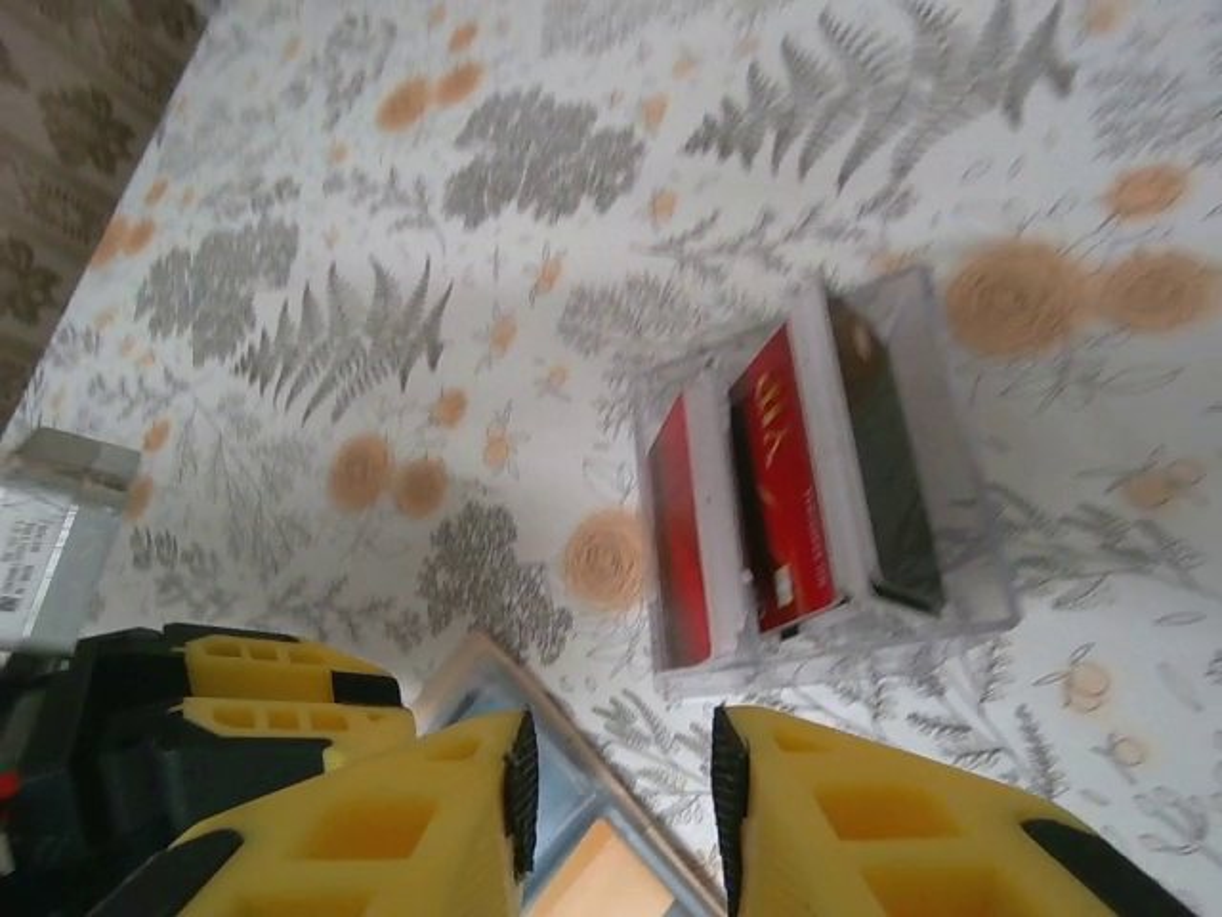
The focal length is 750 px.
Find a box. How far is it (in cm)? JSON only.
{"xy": [842, 564], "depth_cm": 17.5}
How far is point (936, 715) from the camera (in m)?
0.228
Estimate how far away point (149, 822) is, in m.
0.166
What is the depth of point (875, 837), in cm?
7.2
